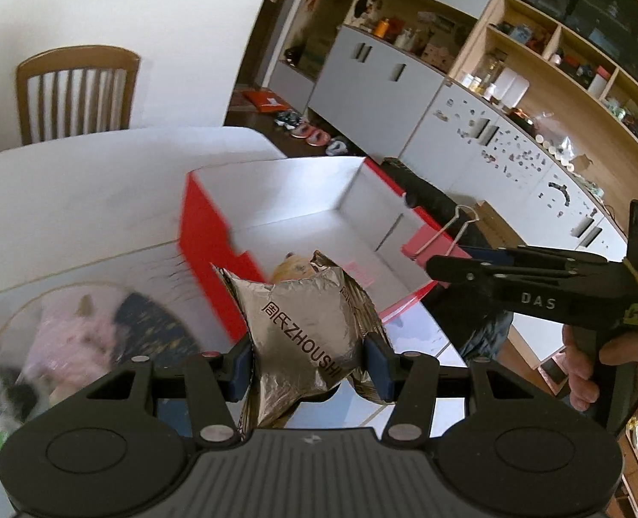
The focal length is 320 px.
> Between the red box at (204, 242) and the crumpled silver foil packet at (302, 324), which is nearer the lens?
(A) the red box (B) the crumpled silver foil packet
B
> Out of pixel (424, 14) and pixel (337, 191), which is closer in?
(A) pixel (337, 191) (B) pixel (424, 14)
A
> What depth would a depth sensor at the camera report for pixel (471, 157)?
(A) 3.27 m (B) 1.65 m
B
> What distance is pixel (254, 91) from the camera at?
(A) 2.63 m (B) 1.65 m
A
> Pixel (332, 122) or pixel (502, 190): which one is farther away from the camera?
(A) pixel (502, 190) (B) pixel (332, 122)
B
